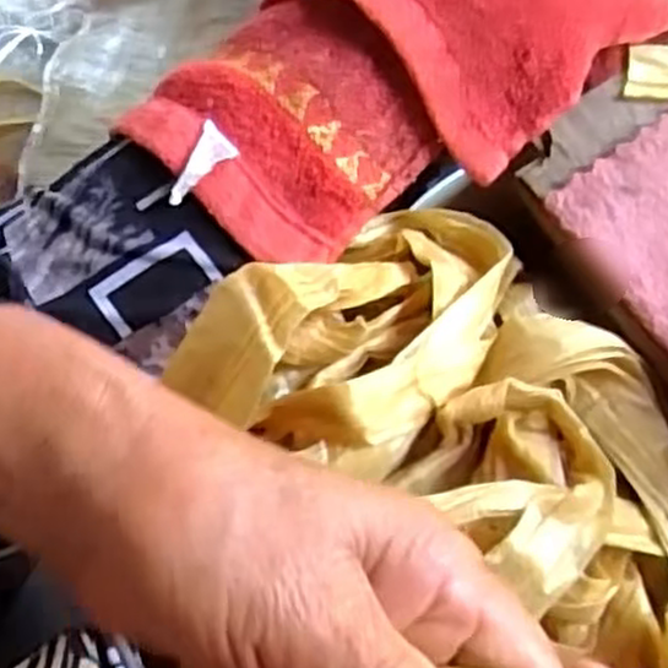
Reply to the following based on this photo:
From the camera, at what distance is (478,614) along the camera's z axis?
0.716 feet

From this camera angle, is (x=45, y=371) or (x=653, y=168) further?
(x=653, y=168)

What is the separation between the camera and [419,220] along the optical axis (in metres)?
0.389

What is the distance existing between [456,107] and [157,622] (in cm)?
23.4

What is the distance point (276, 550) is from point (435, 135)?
21.7cm

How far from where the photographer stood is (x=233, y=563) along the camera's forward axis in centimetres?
19.3

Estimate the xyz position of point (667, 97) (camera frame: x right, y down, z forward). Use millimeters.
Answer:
(146, -104, 410)

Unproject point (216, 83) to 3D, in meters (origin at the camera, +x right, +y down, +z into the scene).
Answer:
(-0.047, -0.099, 0.360)

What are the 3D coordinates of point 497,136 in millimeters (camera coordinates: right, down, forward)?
(65, -79, 372)

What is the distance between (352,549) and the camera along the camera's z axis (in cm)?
20.5

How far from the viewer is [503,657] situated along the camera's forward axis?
21.8 centimetres

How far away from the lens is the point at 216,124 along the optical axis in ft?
1.177

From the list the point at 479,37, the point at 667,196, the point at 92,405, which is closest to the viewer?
the point at 92,405

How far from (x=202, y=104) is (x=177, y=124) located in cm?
1.3

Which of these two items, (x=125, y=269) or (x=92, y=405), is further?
(x=125, y=269)

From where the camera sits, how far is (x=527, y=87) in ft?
1.191

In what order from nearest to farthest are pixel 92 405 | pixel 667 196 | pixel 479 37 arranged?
pixel 92 405 → pixel 479 37 → pixel 667 196

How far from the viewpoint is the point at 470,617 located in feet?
0.714

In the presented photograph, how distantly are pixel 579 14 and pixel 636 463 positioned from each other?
17.4cm

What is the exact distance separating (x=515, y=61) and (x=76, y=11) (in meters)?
0.512

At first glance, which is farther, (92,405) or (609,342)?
(609,342)

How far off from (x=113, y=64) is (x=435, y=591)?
56.2cm

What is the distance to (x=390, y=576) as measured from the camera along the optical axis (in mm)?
213
